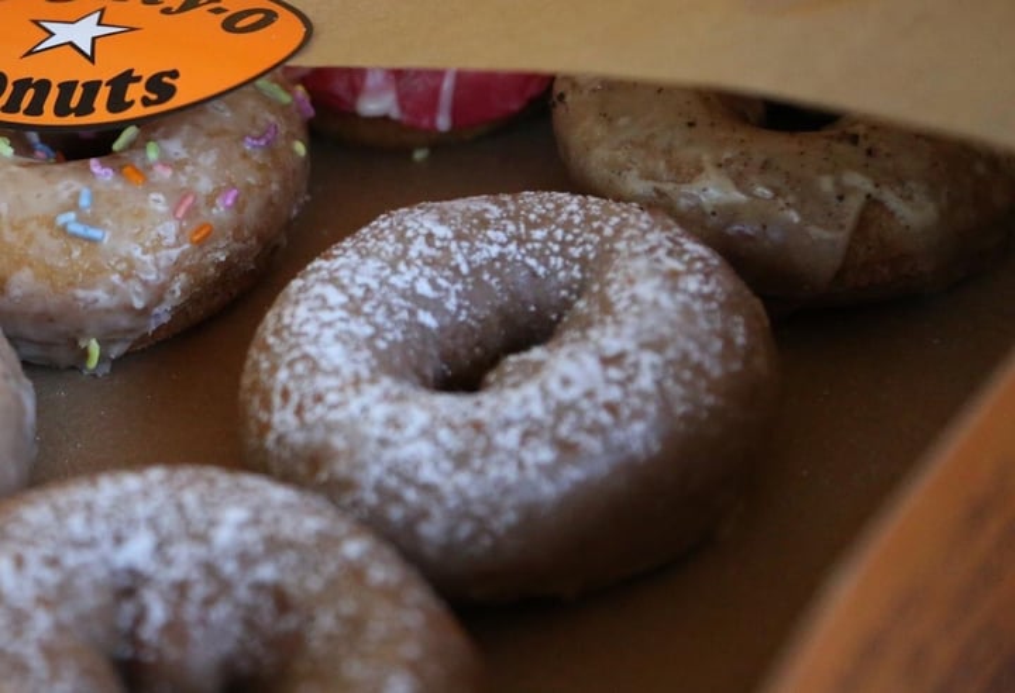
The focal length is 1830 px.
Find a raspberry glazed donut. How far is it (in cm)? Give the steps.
Pixel: (516, 388)
Endpoints: (245, 379), (770, 400)
Apparent size = √((770 − 245)² + (400 − 379)²) = 525 px
Real size ≈ 8.8 cm
Distance from the camera = focal length × real size / apparent size = 1830 × 8.8 / 525 = 30.7 cm
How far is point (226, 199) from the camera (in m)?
0.361
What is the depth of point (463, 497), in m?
0.295
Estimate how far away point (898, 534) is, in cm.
22.3
